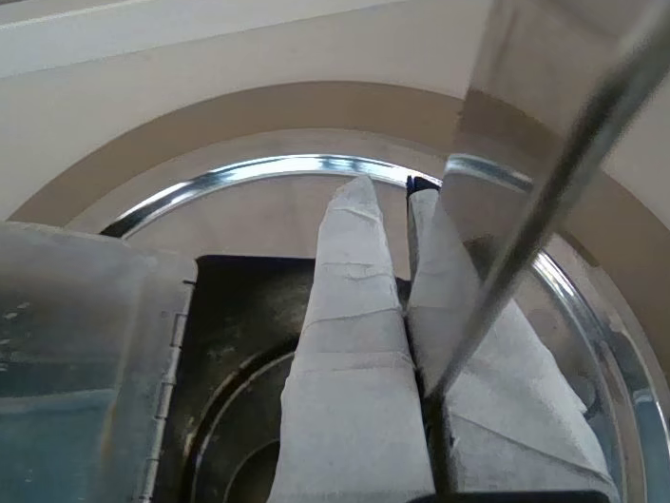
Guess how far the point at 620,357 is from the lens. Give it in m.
0.214 m

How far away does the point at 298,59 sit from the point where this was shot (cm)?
27.2 cm

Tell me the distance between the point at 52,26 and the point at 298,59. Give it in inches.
4.2 in

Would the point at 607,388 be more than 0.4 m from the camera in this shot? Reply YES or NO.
NO

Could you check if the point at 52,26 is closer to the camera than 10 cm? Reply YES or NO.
NO

